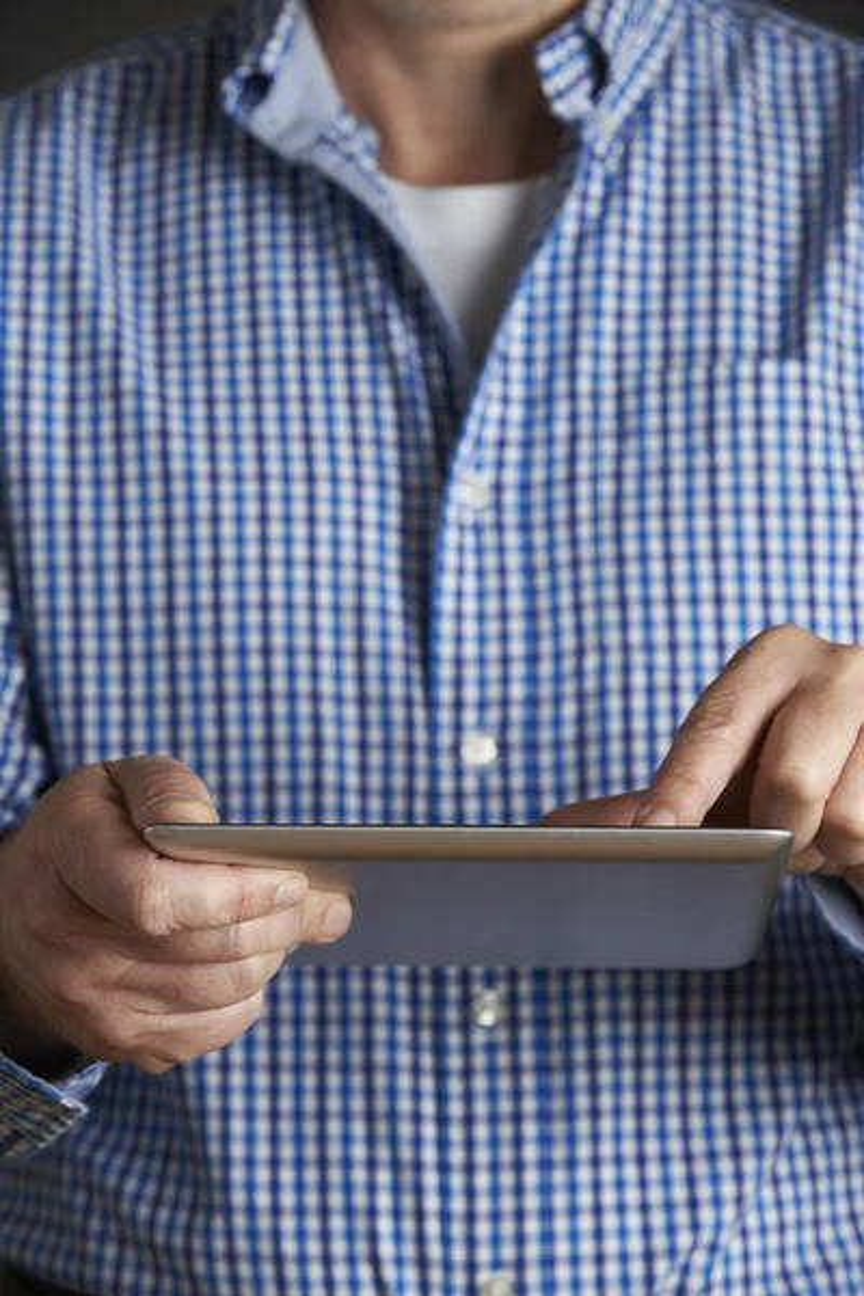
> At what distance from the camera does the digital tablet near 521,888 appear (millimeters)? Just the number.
959
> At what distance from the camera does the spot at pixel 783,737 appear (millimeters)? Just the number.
1024
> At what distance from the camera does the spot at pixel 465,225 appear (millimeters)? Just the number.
1351
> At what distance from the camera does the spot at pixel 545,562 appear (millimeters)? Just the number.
1263
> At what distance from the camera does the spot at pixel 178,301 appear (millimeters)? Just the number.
1332
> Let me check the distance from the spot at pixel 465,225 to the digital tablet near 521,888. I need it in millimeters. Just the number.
500
